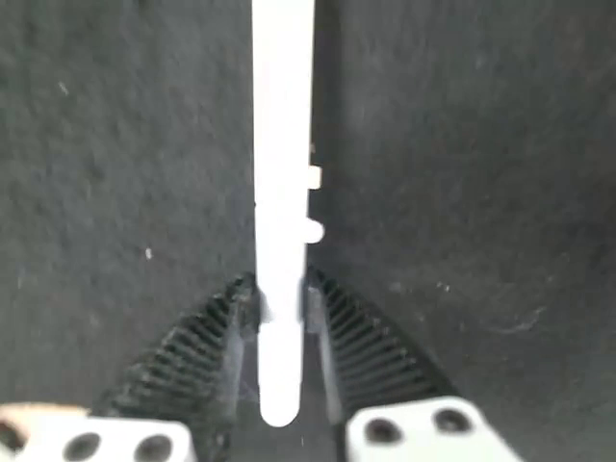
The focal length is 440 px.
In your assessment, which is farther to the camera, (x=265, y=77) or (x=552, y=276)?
(x=552, y=276)

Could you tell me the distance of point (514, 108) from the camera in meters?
0.11

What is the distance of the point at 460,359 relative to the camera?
0.14 m

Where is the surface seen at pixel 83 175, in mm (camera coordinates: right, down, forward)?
(-61, -14, 122)

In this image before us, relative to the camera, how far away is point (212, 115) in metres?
0.11

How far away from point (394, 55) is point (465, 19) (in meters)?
0.02

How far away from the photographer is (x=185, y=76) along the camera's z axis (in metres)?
0.11

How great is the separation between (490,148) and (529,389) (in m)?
0.09

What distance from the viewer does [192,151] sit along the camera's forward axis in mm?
118

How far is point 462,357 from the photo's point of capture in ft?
0.47

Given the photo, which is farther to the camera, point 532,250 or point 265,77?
point 532,250

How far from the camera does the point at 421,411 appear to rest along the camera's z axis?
77 mm

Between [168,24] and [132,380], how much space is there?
8.0cm

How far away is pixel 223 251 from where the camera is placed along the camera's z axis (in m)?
0.13

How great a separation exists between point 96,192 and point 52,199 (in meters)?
0.01

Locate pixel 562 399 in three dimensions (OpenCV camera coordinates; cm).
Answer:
(8.9, 5.9, 14.9)

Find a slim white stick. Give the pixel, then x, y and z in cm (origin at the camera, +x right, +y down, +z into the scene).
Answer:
(282, 173), at (-0.5, -1.3, 10.4)

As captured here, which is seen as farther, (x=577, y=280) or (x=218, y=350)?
(x=577, y=280)
